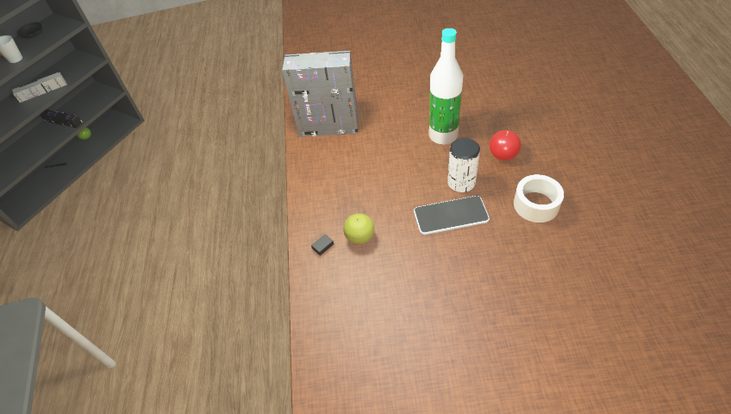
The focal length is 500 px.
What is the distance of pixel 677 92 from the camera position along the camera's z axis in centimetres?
134.7

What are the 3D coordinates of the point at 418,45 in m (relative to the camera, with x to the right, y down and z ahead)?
(0.166, -0.506, 1.572)

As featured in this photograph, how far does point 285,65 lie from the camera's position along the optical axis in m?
1.196

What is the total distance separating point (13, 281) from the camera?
2033mm

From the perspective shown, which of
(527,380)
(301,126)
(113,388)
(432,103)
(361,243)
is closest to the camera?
(527,380)

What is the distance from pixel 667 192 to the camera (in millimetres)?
1146

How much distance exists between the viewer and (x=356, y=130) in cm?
133.8

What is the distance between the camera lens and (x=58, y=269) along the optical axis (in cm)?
205.2

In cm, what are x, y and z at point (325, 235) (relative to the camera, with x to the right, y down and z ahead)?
(-9.0, 6.5, 113.1)

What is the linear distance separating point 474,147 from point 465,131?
0.709ft

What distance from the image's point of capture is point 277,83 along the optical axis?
269.4cm

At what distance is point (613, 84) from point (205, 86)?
6.807ft

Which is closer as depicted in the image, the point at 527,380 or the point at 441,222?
the point at 527,380

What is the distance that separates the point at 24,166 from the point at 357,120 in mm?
1655

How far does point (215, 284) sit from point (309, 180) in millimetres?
896

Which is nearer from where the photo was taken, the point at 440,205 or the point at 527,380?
the point at 527,380

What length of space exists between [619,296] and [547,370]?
8.83 inches

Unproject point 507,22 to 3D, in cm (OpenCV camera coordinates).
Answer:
(45.4, -58.9, 160.8)

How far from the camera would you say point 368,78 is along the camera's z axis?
1.489m

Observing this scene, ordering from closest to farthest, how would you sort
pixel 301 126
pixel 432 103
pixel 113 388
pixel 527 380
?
1. pixel 527 380
2. pixel 432 103
3. pixel 301 126
4. pixel 113 388

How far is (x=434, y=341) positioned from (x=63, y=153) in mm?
2252

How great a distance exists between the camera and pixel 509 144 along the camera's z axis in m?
1.195
